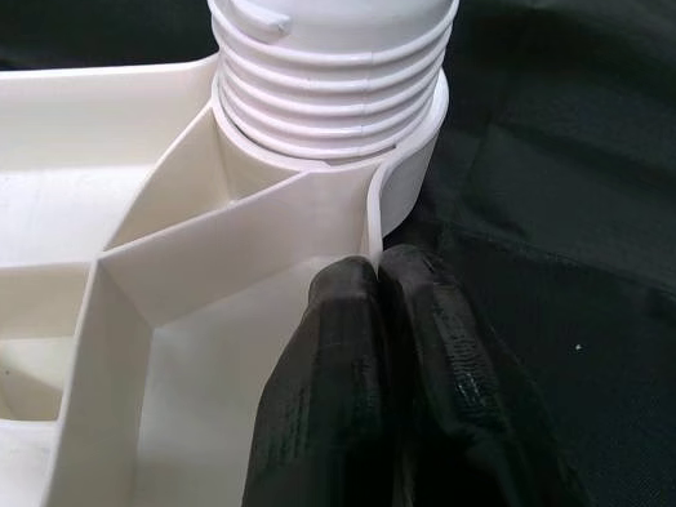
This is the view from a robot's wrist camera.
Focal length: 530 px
Query: What's the length of the vector from the point at (1, 373) to the point at (408, 253) (centimeters)?
Result: 11.6 cm.
Query: Of the two, the point at (408, 253) and the point at (321, 241), which is closest to the camera?
Result: The point at (408, 253).
Query: Please tell me the depth of the point at (306, 188) as seen from the camera. I need it in centimeters.
Result: 12.0 cm.
Query: I'm wondering how far the point at (318, 129) is from the point at (321, 241). I need it in centimeters.
Result: 4.2 cm.
Query: am i right that the point at (661, 62) is further from camera than the point at (201, 222)
Write 1 for yes and 0 for no.
Result: 1
Query: Depth to the point at (318, 129), please. I need it in centimeters.
Result: 10.7 cm.
